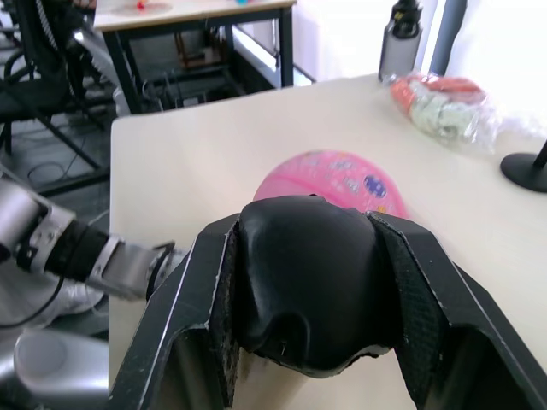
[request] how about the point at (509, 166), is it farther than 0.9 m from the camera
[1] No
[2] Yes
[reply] [1]
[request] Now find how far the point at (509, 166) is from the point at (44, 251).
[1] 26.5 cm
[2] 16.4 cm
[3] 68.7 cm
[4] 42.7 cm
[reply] [3]
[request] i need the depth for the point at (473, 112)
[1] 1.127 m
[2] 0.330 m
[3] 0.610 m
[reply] [3]
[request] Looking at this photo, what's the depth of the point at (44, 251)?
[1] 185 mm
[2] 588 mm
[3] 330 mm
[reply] [3]
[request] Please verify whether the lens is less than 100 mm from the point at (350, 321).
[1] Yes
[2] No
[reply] [1]
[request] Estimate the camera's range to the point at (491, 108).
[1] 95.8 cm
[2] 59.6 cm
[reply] [2]
